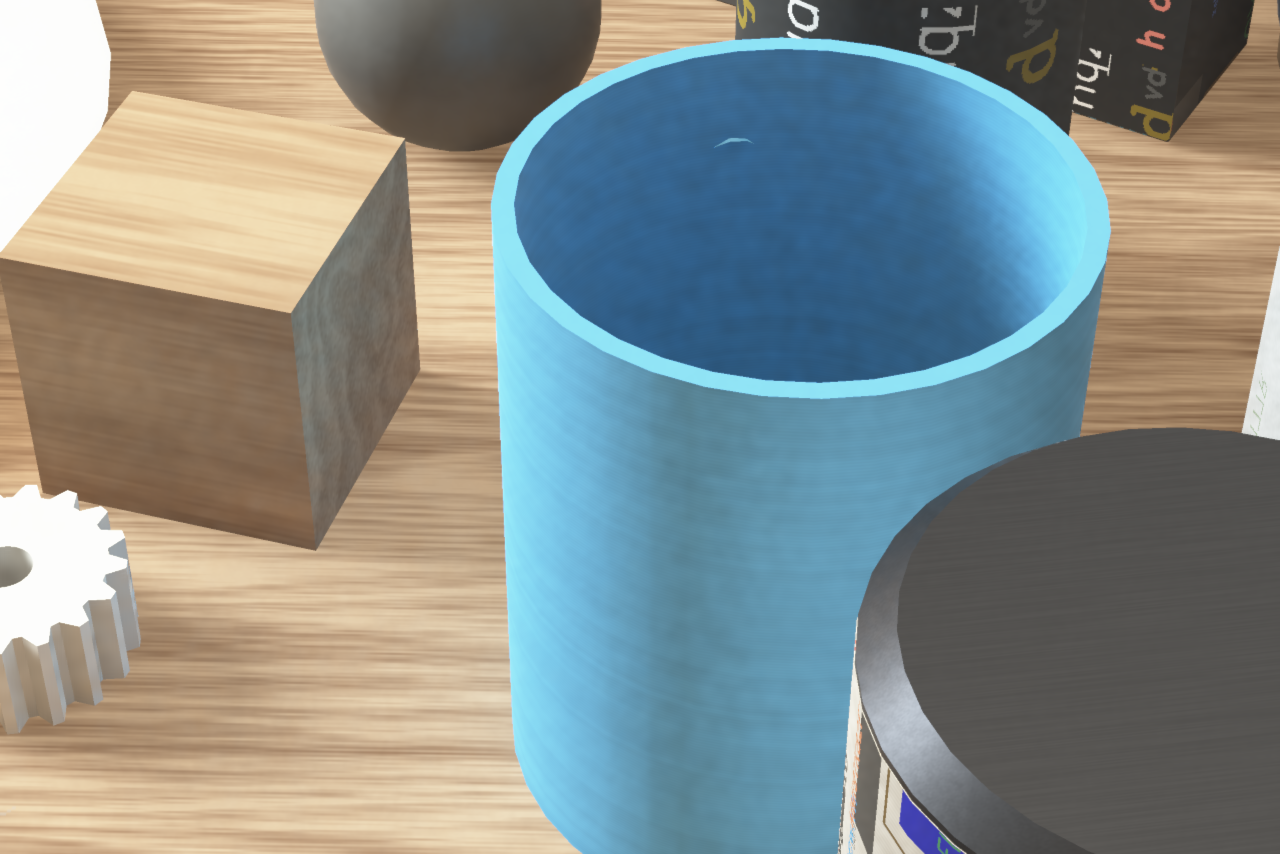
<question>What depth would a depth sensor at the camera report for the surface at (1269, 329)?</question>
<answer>Somewhere near 407 mm.</answer>
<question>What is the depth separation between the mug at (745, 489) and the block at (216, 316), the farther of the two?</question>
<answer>The block at (216, 316) is 85 mm farther back.</answer>
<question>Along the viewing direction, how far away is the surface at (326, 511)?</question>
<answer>About 432 mm.</answer>
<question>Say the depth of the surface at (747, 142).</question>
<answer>Estimated at 378 mm.</answer>
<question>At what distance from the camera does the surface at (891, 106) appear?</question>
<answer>370 mm, roughly.</answer>
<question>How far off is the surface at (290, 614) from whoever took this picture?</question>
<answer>Its depth is about 420 mm.</answer>
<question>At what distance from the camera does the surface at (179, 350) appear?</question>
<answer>Its depth is about 411 mm.</answer>
